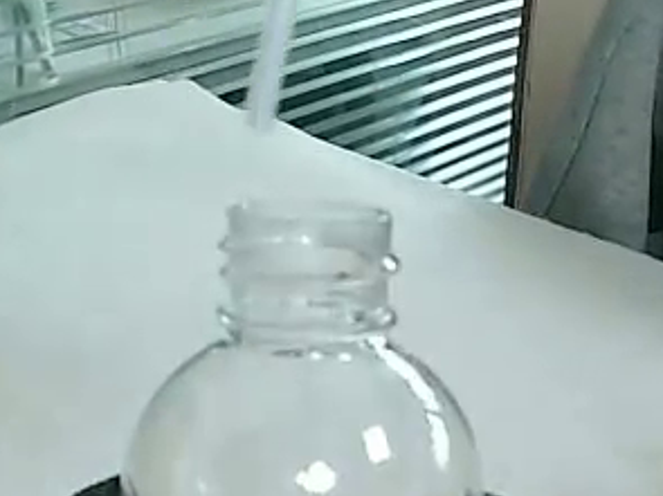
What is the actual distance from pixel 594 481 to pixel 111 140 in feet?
1.374

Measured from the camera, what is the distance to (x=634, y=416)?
1.457 ft

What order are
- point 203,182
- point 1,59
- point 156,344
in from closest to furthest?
1. point 156,344
2. point 203,182
3. point 1,59

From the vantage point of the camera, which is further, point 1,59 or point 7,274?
point 1,59

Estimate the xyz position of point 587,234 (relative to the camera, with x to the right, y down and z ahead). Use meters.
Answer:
(0.148, -0.007, 0.590)

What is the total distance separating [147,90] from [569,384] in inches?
17.03

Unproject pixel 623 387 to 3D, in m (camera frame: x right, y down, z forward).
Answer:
(0.134, 0.064, 0.463)

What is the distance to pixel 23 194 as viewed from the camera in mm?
617

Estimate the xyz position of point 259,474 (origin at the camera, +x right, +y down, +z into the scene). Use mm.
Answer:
(-8, 26, 115)

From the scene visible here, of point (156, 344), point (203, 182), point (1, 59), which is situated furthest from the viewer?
point (1, 59)

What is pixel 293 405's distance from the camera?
0.117 m

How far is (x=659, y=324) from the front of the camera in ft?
1.673

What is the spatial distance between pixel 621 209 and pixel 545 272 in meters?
0.101

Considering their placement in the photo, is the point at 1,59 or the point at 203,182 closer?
the point at 203,182

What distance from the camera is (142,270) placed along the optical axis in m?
0.544

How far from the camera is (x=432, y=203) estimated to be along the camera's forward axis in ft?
2.031

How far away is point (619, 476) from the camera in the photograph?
0.410 metres

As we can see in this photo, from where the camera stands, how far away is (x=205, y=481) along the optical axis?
11.6 cm

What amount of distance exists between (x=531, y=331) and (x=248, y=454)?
403 millimetres

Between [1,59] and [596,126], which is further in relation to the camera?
[1,59]

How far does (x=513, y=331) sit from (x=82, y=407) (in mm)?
212

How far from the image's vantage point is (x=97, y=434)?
42.3 cm

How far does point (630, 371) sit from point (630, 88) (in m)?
0.194
